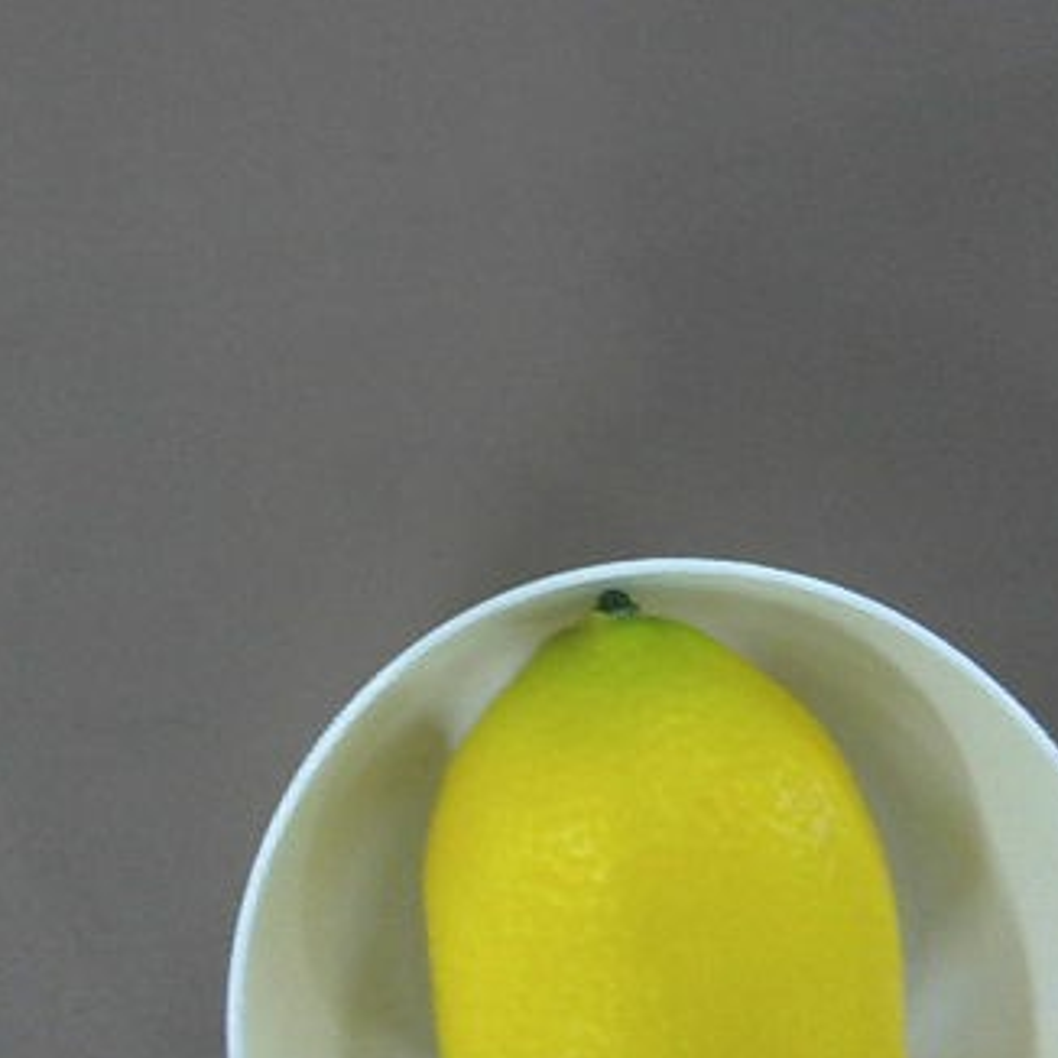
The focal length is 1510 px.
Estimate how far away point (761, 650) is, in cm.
21.5
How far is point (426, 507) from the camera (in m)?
0.245
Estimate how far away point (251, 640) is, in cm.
24.5
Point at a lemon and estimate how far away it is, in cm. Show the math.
Pixel: (657, 877)
Endpoints: (426, 864), (884, 864)
Apparent size = 884 − 426 = 458 px
Actual size ≈ 5.9 cm
Depth = focal length × actual size / apparent size = 1510 × 5.9 / 458 = 19.5 cm
